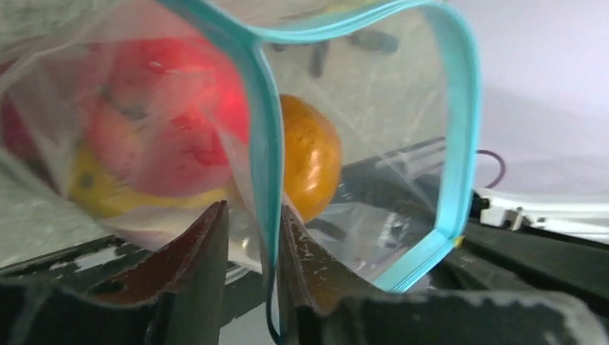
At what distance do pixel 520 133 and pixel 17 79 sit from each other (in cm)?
72.5

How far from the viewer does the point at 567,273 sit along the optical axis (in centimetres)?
20.9

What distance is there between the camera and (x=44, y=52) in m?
0.232

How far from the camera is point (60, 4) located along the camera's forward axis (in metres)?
0.250

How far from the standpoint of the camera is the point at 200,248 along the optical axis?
0.098 metres

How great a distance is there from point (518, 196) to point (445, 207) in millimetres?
393

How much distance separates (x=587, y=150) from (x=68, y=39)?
2.365 ft

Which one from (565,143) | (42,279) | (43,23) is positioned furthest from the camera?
(565,143)

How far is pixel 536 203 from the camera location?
502 millimetres

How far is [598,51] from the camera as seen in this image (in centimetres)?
63.4

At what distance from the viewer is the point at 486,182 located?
77.4cm

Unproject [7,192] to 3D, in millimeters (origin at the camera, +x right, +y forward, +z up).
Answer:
(-186, 242, -13)

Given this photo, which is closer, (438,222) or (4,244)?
(438,222)

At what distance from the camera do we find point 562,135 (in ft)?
2.244

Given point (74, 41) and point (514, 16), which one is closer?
point (74, 41)

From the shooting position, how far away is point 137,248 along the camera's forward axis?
320mm

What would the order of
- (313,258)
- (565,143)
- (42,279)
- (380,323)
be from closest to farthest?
(380,323) → (313,258) → (42,279) → (565,143)

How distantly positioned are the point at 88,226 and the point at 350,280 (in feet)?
0.864

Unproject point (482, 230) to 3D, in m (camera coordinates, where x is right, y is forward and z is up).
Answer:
(0.091, 0.221, -0.030)

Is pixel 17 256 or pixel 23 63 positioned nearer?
pixel 23 63

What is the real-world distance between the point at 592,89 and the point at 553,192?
170 mm

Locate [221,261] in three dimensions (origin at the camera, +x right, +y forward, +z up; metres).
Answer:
(-0.028, 0.139, -0.030)
